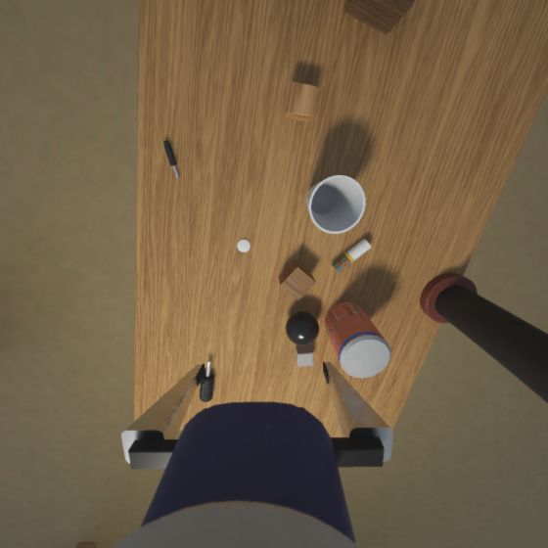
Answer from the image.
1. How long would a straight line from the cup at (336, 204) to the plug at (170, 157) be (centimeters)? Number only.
24.6
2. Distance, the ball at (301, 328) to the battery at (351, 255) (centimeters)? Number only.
13.9
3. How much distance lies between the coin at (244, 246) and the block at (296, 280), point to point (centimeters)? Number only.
10.0
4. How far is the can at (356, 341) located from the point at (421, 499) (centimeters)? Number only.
245.7
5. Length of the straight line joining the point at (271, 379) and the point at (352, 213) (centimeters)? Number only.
34.9
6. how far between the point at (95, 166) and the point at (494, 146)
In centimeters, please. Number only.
130.0
